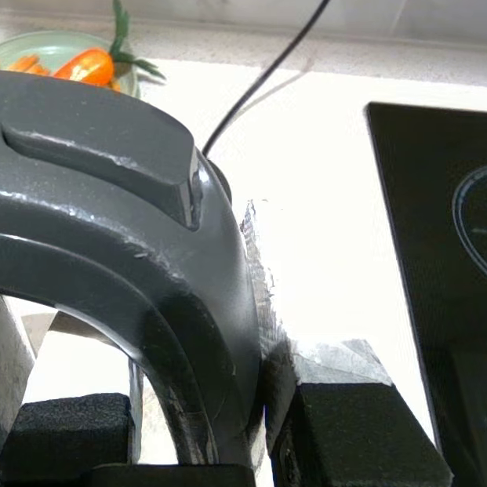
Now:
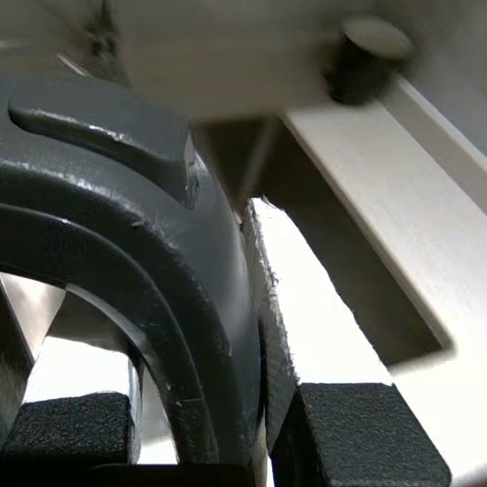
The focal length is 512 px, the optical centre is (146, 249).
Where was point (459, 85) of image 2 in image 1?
out of view
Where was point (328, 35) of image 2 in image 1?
out of view
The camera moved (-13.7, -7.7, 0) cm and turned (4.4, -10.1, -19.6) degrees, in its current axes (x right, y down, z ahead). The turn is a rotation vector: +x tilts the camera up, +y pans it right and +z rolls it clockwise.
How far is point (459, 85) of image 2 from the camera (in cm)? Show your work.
Same point in image 1: out of view, so can't triangulate
Estimated depth ~ 61.5 cm
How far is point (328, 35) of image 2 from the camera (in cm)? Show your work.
Same point in image 1: out of view, so can't triangulate
Estimated depth ~ 76.5 cm
